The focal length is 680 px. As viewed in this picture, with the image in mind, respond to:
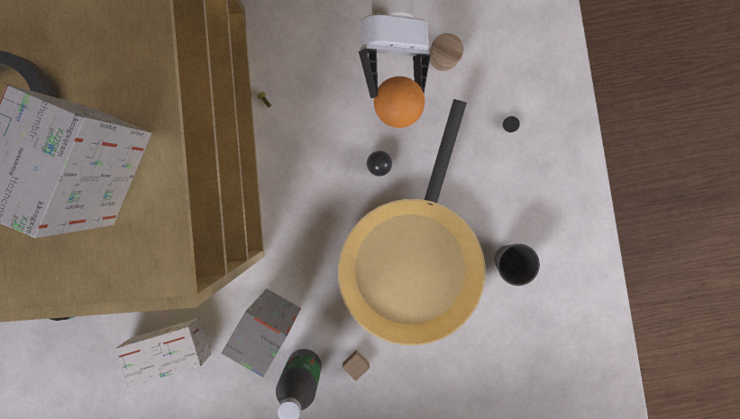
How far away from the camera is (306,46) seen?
3.689 ft

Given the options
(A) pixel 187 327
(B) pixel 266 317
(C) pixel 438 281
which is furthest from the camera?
(C) pixel 438 281

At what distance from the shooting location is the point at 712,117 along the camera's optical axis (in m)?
1.85

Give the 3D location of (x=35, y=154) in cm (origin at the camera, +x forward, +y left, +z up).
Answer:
(50.6, 25.1, 4.1)

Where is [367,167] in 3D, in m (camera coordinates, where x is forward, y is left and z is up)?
(1.107, 0.004, 0.069)

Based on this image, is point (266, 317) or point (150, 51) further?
point (266, 317)

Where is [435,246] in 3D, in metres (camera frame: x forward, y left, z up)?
(1.135, -0.111, -0.062)

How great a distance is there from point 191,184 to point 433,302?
0.49m

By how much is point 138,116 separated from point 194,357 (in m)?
0.52

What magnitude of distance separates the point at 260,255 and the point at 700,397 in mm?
1423

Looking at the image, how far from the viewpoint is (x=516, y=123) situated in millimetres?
1120

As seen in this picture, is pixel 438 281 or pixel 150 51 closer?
pixel 150 51

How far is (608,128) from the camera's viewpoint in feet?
6.07

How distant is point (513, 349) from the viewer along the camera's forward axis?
114.7 cm

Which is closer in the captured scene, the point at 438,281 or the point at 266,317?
the point at 266,317

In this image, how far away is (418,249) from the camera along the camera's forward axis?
1.14 meters

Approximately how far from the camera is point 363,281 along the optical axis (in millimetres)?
1137

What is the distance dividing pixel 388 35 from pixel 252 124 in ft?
1.01

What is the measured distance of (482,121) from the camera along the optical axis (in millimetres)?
1132

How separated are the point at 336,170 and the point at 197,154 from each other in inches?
13.80

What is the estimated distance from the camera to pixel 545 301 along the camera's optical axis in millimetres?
1145

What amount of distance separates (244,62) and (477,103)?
392 mm

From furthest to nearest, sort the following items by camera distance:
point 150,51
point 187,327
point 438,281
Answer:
point 438,281
point 187,327
point 150,51
